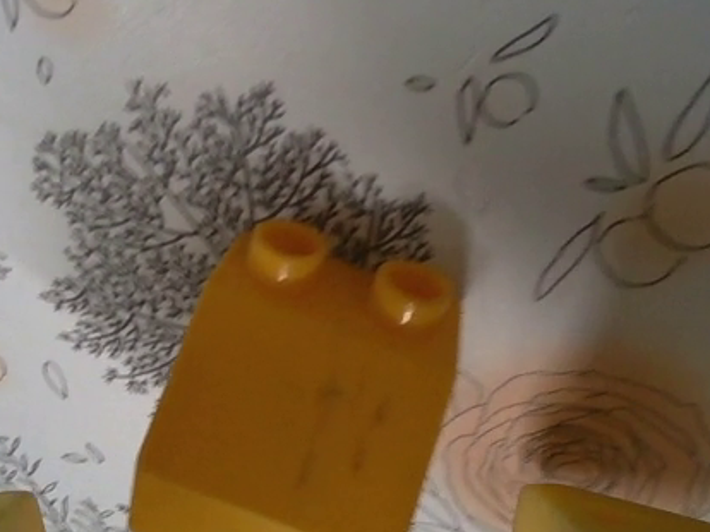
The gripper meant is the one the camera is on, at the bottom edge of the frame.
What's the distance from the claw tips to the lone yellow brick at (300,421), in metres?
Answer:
0.024
